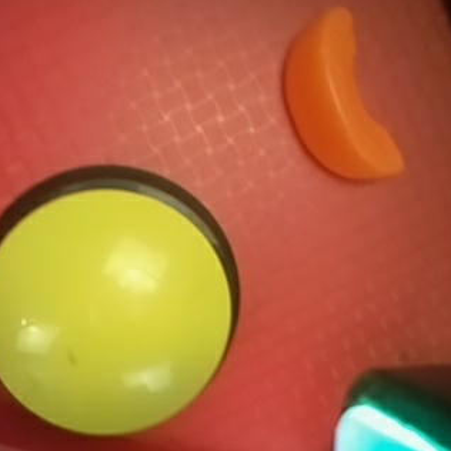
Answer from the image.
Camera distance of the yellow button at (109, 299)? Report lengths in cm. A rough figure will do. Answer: 13 centimetres.
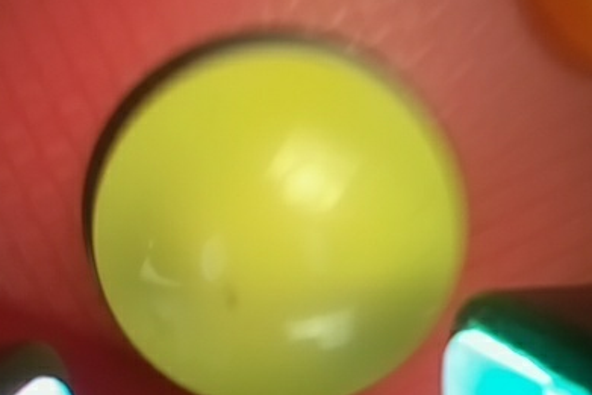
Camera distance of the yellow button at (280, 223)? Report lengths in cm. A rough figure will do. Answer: 9 centimetres.
